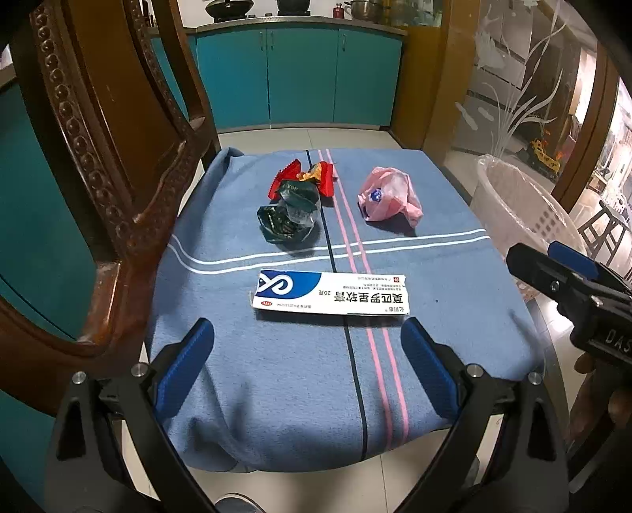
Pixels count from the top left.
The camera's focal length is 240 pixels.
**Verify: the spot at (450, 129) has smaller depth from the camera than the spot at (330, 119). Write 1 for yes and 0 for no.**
1

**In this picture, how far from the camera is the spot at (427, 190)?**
0.340 m

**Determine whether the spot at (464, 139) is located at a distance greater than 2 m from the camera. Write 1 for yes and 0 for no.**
0

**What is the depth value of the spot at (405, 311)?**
0.189 m

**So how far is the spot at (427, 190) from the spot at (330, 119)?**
1.344 m

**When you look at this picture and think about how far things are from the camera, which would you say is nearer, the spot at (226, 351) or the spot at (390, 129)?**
The spot at (226, 351)

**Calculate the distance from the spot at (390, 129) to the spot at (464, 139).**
0.770 m

